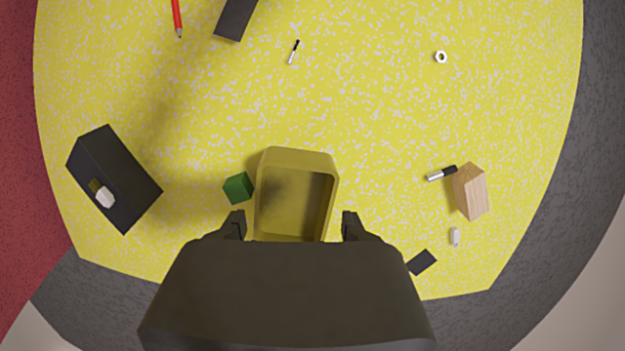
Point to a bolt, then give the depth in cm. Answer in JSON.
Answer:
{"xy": [293, 52], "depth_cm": 21.5}

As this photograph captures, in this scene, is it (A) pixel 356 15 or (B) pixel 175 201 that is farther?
(B) pixel 175 201

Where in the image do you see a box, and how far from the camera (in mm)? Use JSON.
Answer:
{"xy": [114, 175], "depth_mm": 211}

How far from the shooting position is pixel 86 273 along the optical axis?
1.234m

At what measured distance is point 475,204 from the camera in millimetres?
267

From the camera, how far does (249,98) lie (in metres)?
0.237

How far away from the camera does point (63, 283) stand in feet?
4.361

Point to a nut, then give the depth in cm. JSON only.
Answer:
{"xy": [442, 57], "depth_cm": 22.1}

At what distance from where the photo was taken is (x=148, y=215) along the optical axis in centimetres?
29.1

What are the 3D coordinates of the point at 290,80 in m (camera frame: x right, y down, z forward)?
(-0.022, -0.095, 0.231)

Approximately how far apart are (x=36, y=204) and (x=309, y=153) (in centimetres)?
54.0

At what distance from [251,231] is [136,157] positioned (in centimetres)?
18.0

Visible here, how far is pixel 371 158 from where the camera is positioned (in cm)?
27.2

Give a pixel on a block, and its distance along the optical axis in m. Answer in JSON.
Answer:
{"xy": [238, 188], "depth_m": 0.252}

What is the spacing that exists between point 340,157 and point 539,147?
34.0 cm

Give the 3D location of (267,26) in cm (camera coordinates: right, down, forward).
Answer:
(-4.4, -14.5, 20.6)

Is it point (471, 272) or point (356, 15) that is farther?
point (471, 272)

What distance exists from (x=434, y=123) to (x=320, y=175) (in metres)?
0.146

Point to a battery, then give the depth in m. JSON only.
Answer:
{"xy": [441, 173], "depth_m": 0.274}

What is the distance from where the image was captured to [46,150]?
233 mm

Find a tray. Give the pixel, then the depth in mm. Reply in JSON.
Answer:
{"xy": [294, 195], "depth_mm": 283}

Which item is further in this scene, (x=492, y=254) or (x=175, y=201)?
(x=492, y=254)

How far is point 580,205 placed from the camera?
4.029 feet
